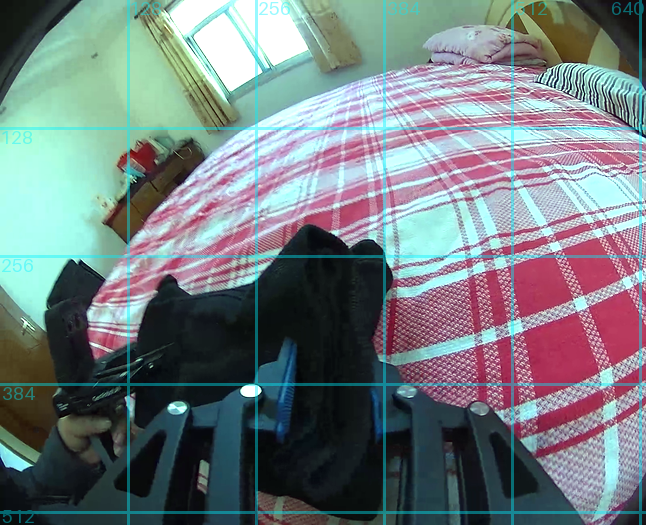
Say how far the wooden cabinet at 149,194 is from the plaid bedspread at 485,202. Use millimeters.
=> 2360
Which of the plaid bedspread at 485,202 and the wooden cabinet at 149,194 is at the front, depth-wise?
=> plaid bedspread
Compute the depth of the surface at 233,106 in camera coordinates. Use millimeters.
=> 1962
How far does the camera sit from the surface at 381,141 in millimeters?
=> 341
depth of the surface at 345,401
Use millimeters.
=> 89
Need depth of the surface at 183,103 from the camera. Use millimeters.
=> 1877
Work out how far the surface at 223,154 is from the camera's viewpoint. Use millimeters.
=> 968
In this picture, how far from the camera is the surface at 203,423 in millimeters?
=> 64
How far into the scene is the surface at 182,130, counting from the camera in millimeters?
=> 2129
